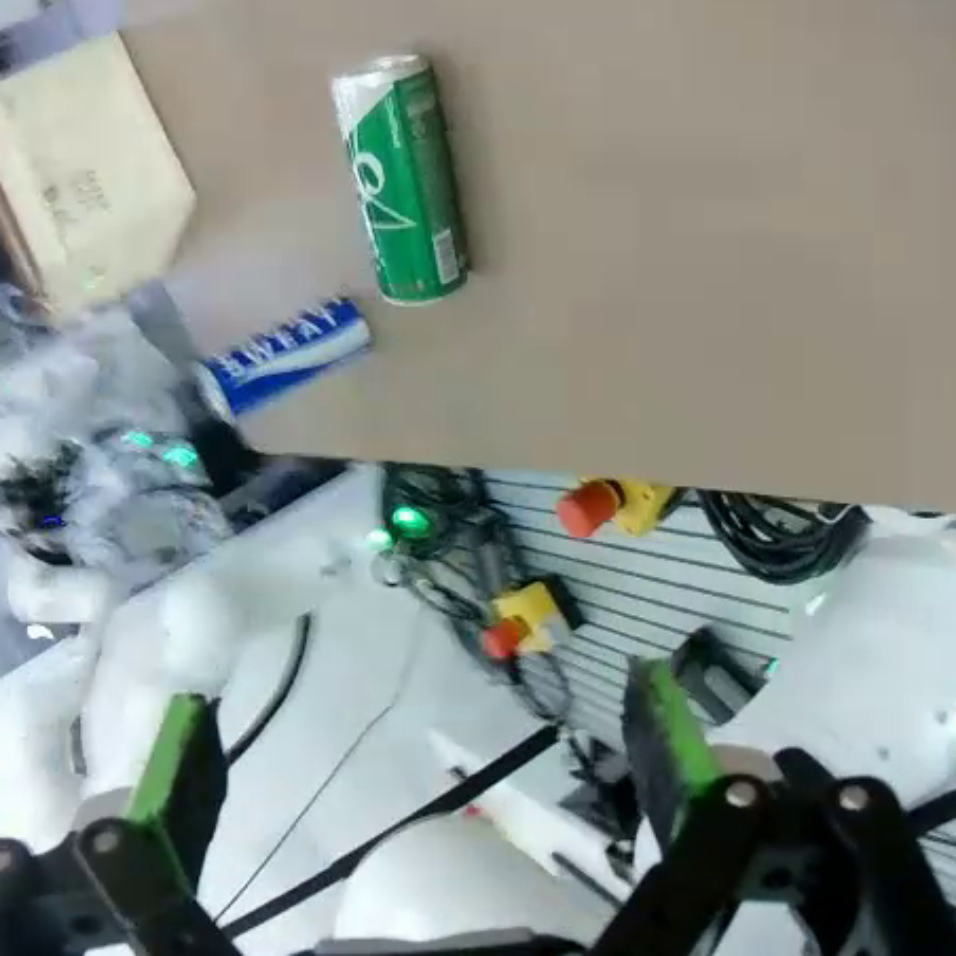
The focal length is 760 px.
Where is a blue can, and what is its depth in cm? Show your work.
Pixel: (328, 333)
Edge pixels: (207, 395), (362, 317)
Size in the image = sqrt((362 - 207)**2 + (395 - 317)**2) = 174 px
True size ~ 13.6 cm
Distance from the camera = focal length * true size / size in the image = 760 * 13.6 / 174 = 59.4 cm
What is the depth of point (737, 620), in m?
0.613
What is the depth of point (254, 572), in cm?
104.9
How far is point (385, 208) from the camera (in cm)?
38.7
